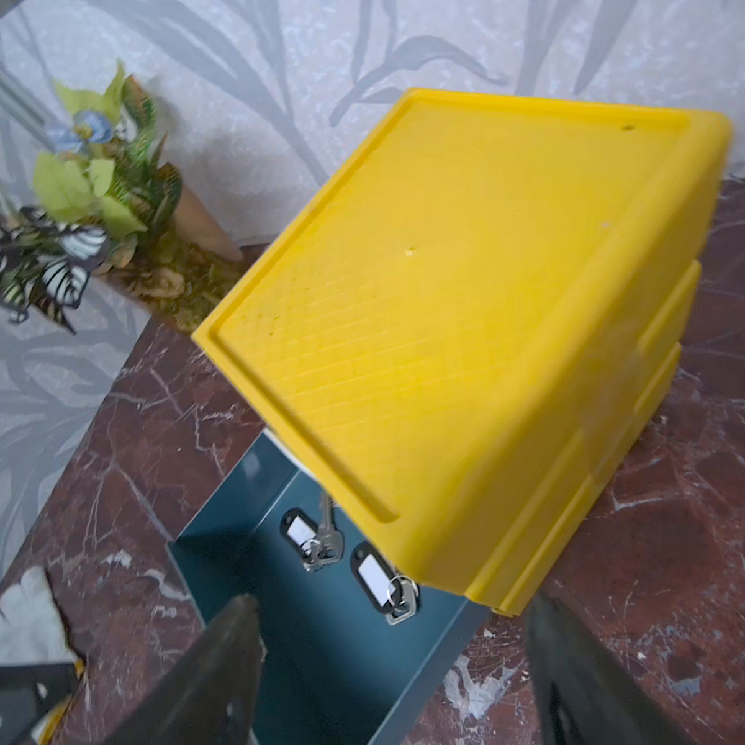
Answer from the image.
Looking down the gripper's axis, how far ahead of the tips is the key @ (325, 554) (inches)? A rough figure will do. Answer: approximately 6 inches
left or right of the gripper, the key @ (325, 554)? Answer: left
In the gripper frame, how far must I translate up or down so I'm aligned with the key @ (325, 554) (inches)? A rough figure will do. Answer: 6 inches down
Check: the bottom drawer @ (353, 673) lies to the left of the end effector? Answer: yep
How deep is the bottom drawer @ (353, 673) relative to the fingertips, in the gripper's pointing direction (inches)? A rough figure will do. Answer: approximately 4 inches
